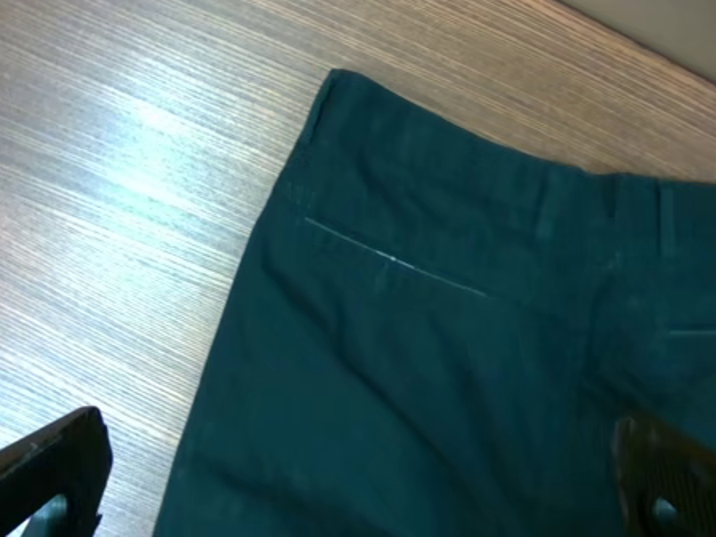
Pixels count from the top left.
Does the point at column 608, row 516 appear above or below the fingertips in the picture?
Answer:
In the picture, the point at column 608, row 516 is below the fingertips.
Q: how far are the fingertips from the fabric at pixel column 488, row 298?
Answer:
About 254 mm straight-line.
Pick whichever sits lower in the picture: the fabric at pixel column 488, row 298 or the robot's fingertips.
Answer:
The robot's fingertips are lower in the picture.
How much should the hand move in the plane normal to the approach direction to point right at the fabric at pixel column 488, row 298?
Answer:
Go 81 mm to the right and 104 mm down.
